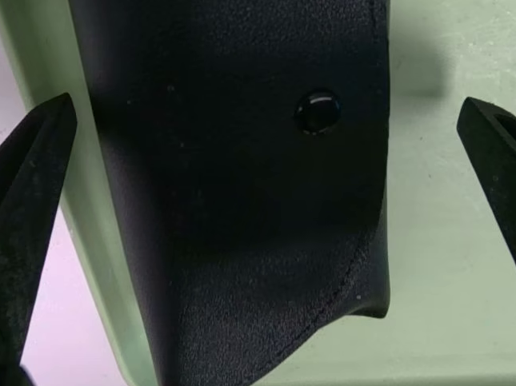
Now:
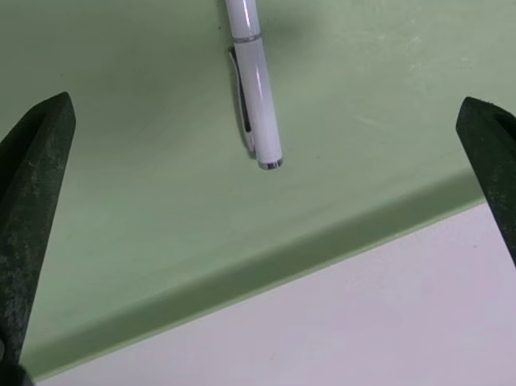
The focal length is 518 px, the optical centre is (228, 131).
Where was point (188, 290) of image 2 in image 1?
[429, 385]
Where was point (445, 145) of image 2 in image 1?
out of view
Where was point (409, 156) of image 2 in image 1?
out of view
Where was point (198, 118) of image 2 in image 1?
out of view
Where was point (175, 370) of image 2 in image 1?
out of view
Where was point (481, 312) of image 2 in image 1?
out of view
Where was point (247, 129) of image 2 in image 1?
out of view
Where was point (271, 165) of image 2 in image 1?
out of view
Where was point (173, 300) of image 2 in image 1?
out of view
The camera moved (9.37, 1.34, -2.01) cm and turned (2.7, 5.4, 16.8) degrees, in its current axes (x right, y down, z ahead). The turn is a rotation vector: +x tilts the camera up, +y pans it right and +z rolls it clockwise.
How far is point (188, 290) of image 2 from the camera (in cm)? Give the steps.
In image 1: (429, 385)
Lens distortion: small
With the camera's turn undone = (429, 385) rotated by (-2.7, -5.4, -16.8) degrees = (445, 344)
Parallax in x = 445 - 188 = 257 px
Pixels from centre = 445 - 228 = 217 px
Depth = (focal length × move right - pixels from centre × move ahead) / parallax = (518 × 9.37 - 217 × (-2.01)) / 257 = (4853.66 - (-436.17)) / 257 = 5289.83 / 257 = 20.6 cm
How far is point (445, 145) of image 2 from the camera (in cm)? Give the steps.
In image 1: out of view, so can't triangulate
Estimated depth ≈ 19.3 cm
